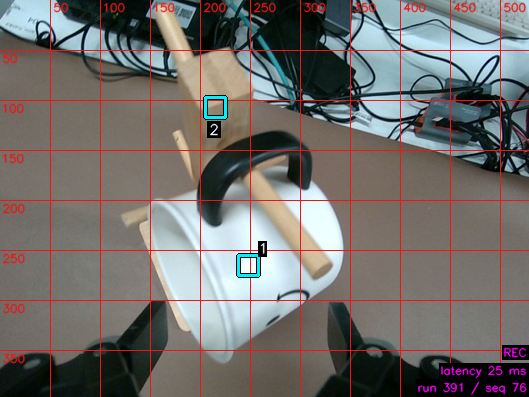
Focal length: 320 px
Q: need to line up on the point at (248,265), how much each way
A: That's 2 mm right and 34 mm up.
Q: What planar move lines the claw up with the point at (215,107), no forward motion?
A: 11 mm left and 103 mm up should do it.
